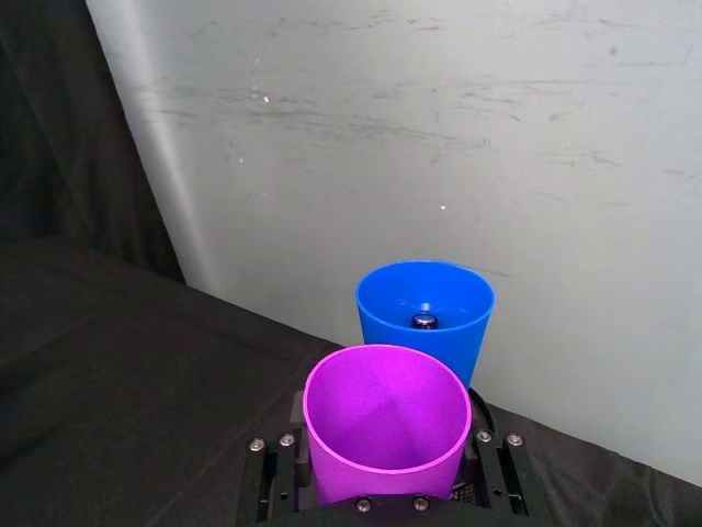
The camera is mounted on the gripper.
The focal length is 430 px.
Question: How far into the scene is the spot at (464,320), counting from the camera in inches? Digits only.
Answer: 9

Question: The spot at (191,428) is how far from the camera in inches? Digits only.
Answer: 14

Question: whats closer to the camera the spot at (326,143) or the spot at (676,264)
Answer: spot at (676,264)

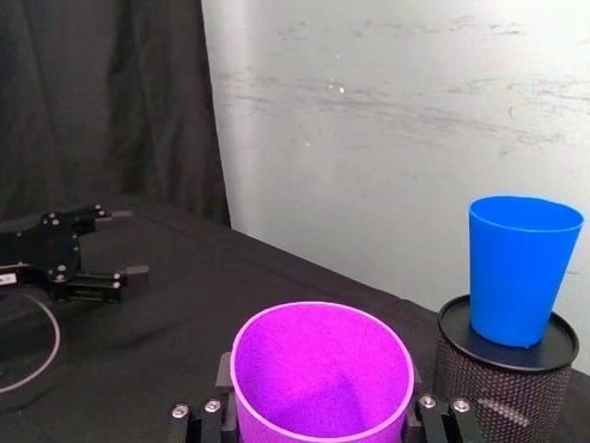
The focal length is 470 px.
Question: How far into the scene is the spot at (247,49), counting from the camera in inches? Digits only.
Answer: 39

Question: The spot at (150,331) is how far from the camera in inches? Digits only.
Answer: 19

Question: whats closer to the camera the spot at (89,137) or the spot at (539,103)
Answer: spot at (539,103)

